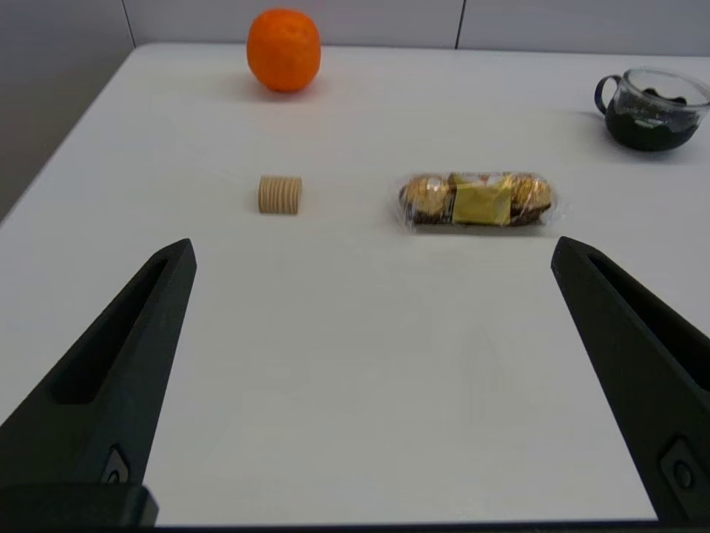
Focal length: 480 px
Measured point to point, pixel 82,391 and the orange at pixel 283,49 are 43.6 cm apart.
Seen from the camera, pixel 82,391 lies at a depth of 8.0 cm.
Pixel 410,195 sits 34.6 cm from the camera.
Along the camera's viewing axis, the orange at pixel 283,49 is 45.2 cm out.
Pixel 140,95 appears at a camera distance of 48.9 cm.
